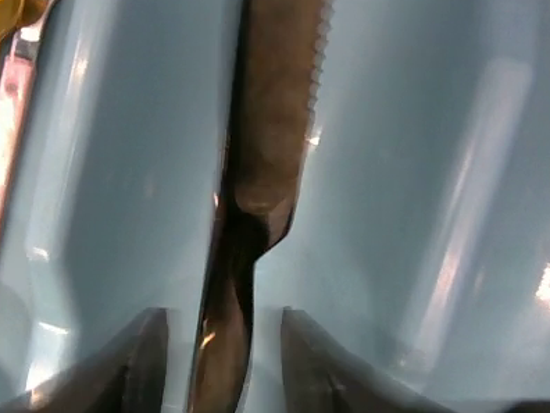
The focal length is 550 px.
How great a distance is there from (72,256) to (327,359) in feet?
0.348

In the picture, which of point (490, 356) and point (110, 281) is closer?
point (110, 281)

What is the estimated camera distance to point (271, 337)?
22.6cm

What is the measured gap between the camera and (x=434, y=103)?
0.194 meters

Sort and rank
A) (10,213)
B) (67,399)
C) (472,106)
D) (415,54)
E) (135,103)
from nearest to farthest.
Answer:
(67,399) < (472,106) < (135,103) < (415,54) < (10,213)

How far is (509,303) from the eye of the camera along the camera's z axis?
22.3cm

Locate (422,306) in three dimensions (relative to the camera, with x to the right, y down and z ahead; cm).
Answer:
(4.3, 3.0, 16.4)

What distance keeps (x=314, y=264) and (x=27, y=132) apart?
137mm

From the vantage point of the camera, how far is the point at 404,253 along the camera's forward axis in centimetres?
17.8

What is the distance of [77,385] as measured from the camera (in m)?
0.087

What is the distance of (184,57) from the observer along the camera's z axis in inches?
8.28

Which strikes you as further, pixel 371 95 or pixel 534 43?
pixel 371 95

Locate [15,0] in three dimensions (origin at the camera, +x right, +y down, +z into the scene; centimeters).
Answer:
(-10.5, -8.4, 21.8)

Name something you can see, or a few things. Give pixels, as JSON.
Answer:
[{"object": "dark knife", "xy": [275, 121]}]

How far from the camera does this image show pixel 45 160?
0.167 m

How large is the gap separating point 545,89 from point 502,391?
119 millimetres

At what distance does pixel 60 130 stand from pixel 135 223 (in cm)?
5.5

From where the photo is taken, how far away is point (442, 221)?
0.164m
